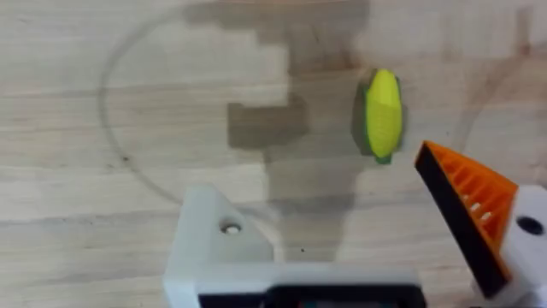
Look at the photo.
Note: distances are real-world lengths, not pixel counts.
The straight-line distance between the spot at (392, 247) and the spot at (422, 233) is 31 millimetres.
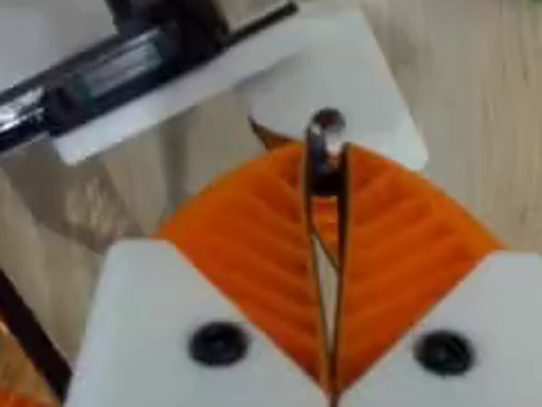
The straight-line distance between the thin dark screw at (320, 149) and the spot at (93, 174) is 247 millimetres.
